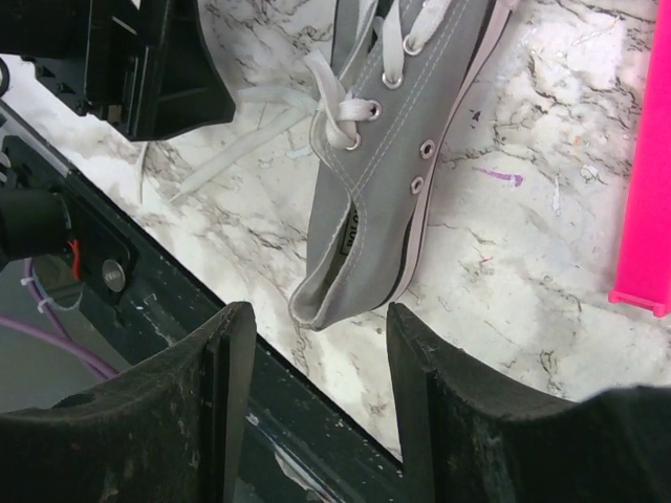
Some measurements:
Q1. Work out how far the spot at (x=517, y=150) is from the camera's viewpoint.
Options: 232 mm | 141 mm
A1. 232 mm

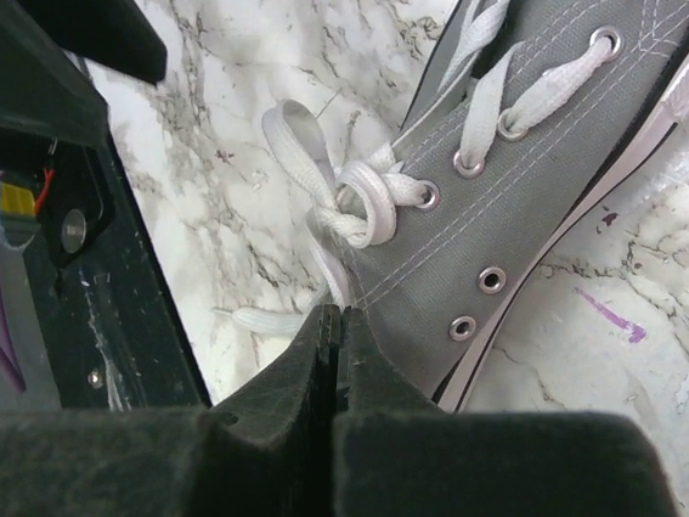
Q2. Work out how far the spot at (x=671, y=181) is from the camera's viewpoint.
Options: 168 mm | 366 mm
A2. 168 mm

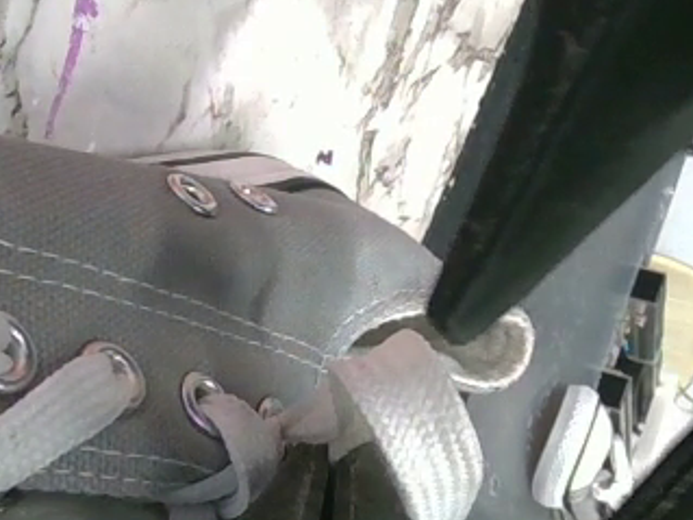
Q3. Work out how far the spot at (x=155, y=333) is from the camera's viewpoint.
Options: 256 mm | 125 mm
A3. 125 mm

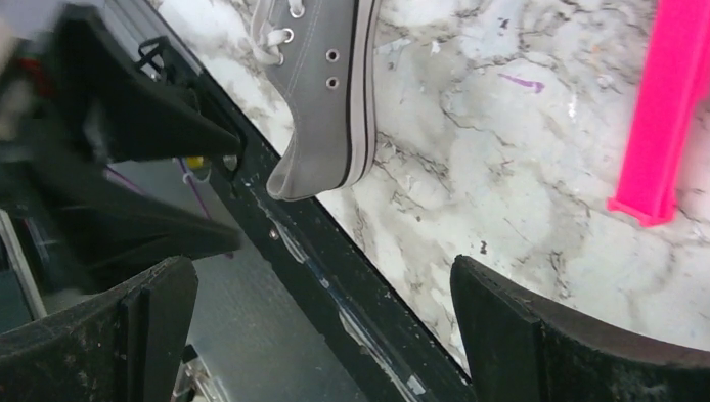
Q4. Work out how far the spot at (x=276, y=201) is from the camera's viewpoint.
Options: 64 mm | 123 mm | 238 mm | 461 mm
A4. 461 mm

